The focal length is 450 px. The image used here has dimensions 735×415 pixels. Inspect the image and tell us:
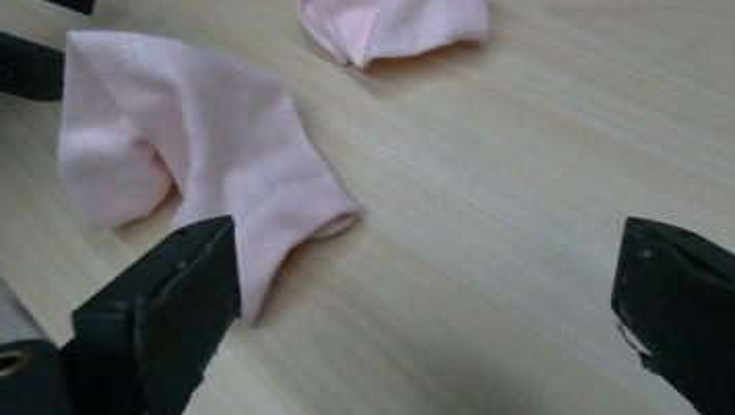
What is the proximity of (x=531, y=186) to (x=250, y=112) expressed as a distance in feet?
0.36

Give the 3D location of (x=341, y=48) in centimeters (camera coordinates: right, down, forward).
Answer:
(-1.2, -7.3, 20.8)

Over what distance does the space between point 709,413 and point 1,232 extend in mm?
261

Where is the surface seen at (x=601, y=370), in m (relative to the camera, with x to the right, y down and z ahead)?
(0.072, 0.050, 0.134)

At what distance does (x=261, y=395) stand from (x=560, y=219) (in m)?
0.12

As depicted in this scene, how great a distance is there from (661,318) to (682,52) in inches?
6.01

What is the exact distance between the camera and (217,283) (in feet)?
0.27

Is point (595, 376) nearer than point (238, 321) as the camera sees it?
Yes

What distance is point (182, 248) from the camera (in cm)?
7.9

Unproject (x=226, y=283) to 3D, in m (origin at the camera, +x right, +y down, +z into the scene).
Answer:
(-0.027, 0.015, 0.087)

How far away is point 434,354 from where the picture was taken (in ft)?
0.48

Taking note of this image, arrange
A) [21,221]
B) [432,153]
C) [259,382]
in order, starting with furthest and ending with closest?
1. [21,221]
2. [432,153]
3. [259,382]

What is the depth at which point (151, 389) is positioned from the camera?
64 mm

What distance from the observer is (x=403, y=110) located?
0.636ft

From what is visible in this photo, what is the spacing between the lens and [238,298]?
0.09 metres

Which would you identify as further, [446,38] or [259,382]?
[446,38]

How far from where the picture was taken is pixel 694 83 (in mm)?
171

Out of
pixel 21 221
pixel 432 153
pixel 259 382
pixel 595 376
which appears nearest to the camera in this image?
pixel 595 376

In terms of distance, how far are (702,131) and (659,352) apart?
0.12 metres

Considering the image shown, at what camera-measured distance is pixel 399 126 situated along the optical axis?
0.19 m

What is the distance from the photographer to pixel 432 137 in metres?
0.18

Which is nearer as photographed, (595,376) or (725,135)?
(595,376)

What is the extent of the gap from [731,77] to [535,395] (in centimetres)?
14.7
